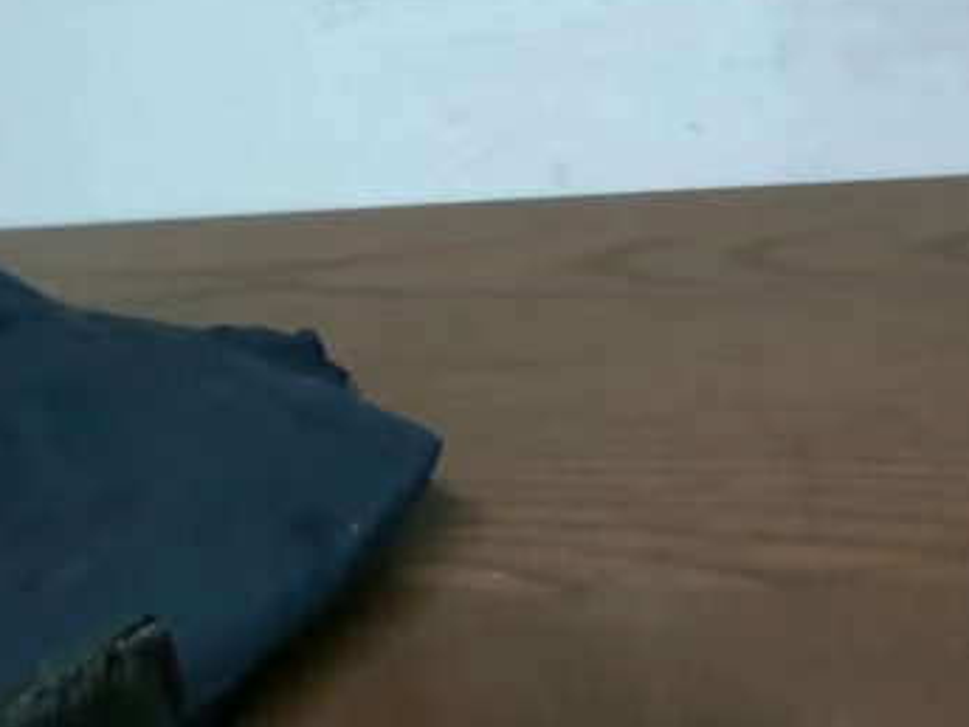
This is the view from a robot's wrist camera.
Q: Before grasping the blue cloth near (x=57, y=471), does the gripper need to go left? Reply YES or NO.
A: YES
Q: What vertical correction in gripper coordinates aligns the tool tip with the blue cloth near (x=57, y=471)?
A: 9.8 cm down
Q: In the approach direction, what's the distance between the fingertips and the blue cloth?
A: 17.5 cm
